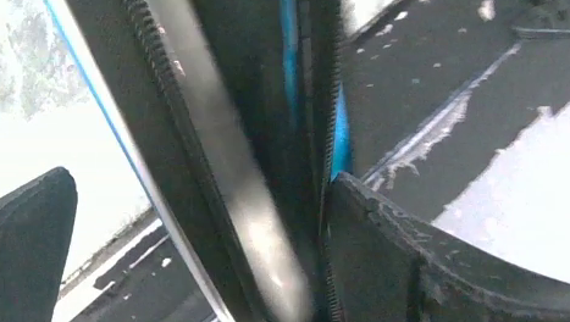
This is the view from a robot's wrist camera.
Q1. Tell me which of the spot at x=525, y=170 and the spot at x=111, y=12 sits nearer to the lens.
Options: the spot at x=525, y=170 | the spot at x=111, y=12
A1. the spot at x=111, y=12

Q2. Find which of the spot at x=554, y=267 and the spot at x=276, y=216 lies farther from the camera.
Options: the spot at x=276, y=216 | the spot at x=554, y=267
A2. the spot at x=554, y=267

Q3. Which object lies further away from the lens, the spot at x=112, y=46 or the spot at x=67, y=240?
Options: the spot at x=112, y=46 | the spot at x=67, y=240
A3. the spot at x=67, y=240

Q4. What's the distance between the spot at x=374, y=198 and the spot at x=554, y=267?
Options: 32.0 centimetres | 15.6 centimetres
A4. 32.0 centimetres

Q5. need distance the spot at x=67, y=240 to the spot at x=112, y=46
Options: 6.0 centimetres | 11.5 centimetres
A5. 6.0 centimetres

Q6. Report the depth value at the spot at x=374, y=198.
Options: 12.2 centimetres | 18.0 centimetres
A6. 12.2 centimetres

